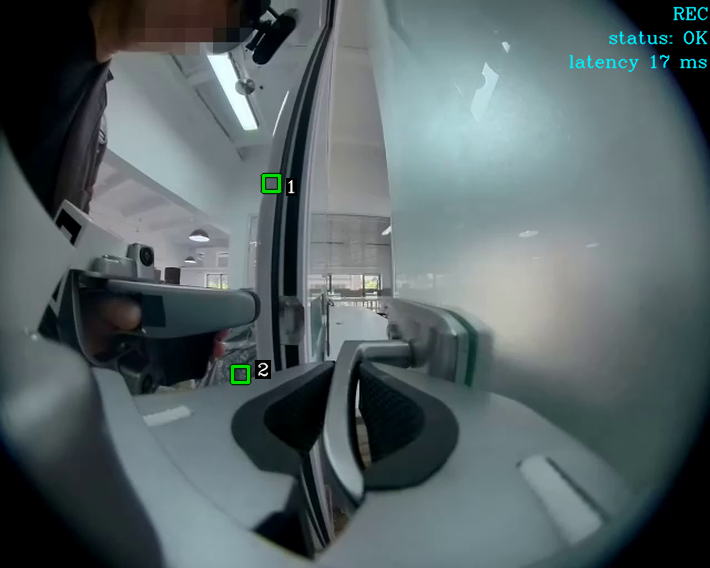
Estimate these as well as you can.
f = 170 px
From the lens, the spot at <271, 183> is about 0.23 metres away.
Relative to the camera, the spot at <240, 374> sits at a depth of 0.81 metres.
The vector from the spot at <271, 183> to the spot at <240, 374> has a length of 1.06 metres.
